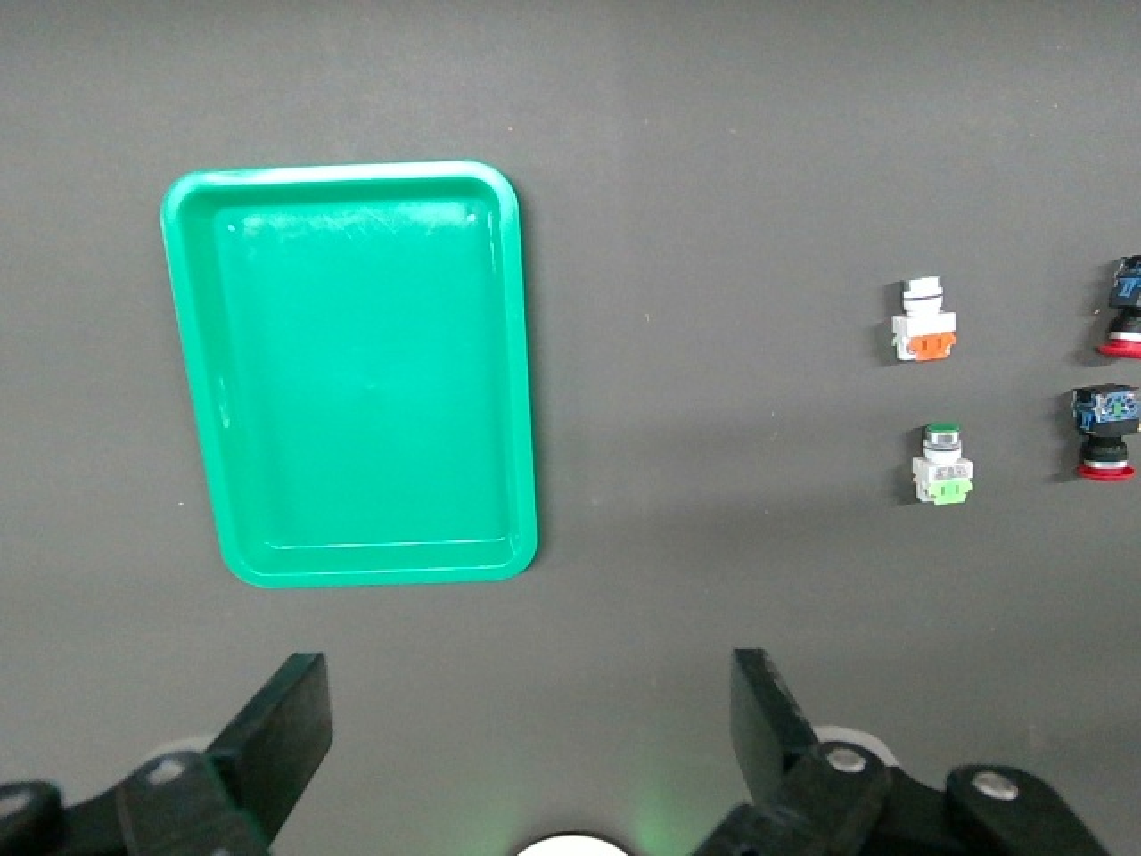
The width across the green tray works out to 26.3 centimetres.
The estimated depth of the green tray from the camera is 54.5 centimetres.
